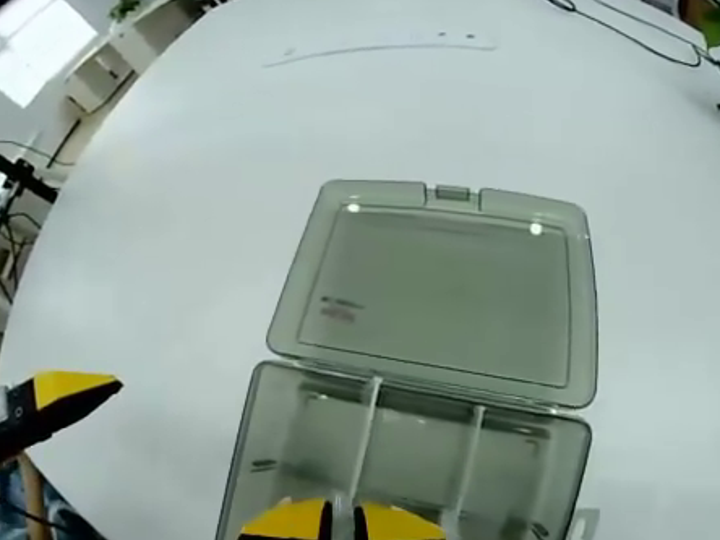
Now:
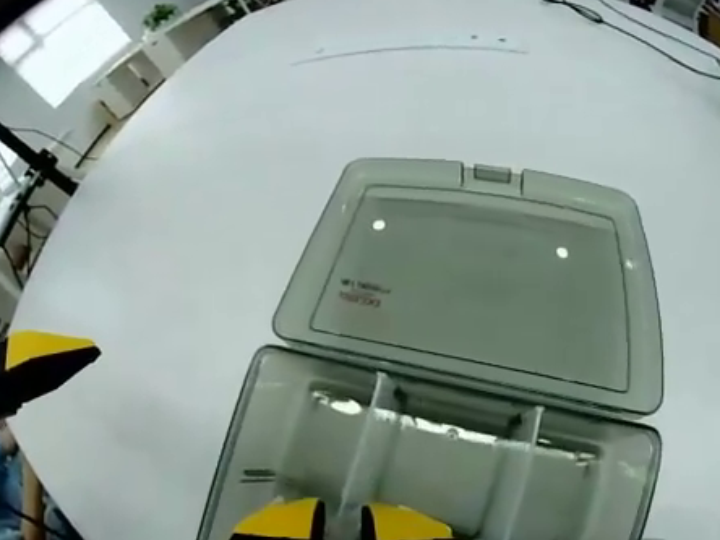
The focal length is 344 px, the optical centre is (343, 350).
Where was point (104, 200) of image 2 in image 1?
[87, 211]
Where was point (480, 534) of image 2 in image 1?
[446, 506]
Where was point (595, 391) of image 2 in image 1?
[539, 388]
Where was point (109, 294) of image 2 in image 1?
[104, 307]
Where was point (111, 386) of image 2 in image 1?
[117, 395]
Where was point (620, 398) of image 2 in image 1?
[559, 393]
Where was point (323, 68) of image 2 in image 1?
[294, 72]
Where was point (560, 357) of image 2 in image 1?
[508, 359]
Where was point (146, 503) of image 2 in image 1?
[163, 498]
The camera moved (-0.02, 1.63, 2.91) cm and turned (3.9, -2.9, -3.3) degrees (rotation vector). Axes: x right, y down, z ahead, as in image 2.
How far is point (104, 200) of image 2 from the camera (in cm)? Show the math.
In image 1: (87, 211)
Lens distortion: too large to triangulate
Estimated depth ≈ 37.1 cm
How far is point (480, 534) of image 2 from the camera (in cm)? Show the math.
In image 1: (446, 506)
Lens distortion: too large to triangulate
Estimated depth ≈ 12.6 cm
